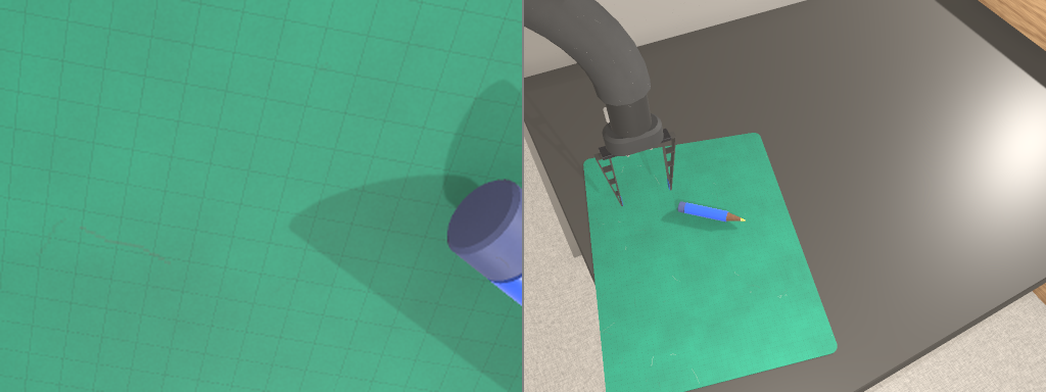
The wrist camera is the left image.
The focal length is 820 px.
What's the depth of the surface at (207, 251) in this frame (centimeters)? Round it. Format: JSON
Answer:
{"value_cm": 19}
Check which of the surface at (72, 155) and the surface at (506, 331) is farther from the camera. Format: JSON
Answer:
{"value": "surface at (506, 331)"}
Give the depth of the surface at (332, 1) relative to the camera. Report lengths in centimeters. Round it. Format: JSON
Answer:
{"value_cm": 16}
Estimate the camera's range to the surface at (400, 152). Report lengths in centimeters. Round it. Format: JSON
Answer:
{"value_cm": 18}
